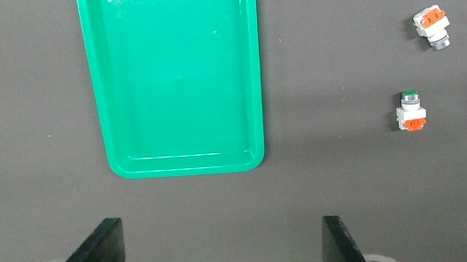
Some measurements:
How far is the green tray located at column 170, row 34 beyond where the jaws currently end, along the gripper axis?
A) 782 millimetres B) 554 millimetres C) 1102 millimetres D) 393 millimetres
D)
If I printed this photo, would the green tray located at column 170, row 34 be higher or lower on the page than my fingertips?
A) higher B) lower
A)
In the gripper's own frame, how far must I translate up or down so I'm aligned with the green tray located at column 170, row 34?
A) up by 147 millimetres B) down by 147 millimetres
A)
